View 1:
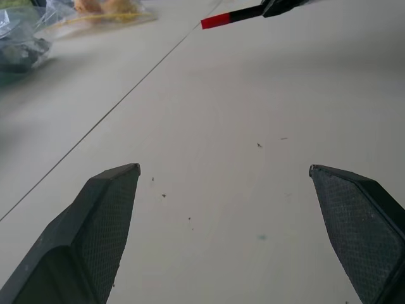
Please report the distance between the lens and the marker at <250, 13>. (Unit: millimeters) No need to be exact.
270 mm
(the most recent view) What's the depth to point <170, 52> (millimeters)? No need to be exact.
354 mm
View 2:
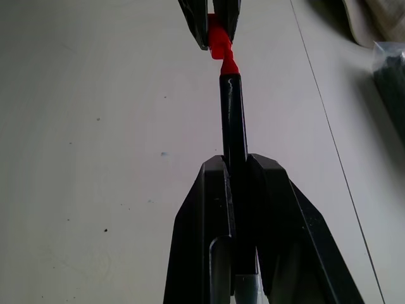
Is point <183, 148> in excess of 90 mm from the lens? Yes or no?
Yes
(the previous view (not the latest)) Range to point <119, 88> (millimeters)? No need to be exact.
298 mm
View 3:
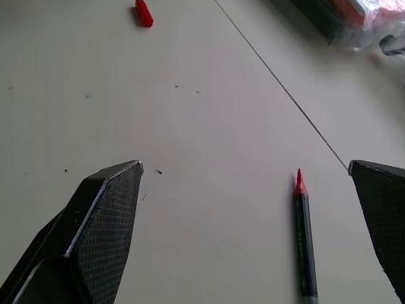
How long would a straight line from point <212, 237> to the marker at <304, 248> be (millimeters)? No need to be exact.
77 mm
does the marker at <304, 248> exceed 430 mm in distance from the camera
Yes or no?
No
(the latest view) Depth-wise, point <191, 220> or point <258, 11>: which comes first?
Point <191, 220>
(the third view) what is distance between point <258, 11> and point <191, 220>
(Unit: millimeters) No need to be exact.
333 mm
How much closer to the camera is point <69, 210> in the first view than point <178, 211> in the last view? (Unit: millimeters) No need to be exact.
159 mm
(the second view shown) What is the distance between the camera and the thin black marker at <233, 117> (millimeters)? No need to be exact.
95 mm
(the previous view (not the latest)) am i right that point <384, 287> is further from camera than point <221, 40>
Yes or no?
Yes
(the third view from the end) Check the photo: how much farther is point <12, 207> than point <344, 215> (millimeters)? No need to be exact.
115 mm
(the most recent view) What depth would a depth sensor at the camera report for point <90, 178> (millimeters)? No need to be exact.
78 mm
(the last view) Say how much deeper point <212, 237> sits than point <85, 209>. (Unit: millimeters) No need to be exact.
156 mm
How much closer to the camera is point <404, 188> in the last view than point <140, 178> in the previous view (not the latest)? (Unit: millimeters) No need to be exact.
113 mm
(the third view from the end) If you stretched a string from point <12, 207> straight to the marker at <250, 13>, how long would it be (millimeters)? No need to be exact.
291 mm
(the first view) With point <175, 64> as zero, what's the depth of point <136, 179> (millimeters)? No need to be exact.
-222 mm
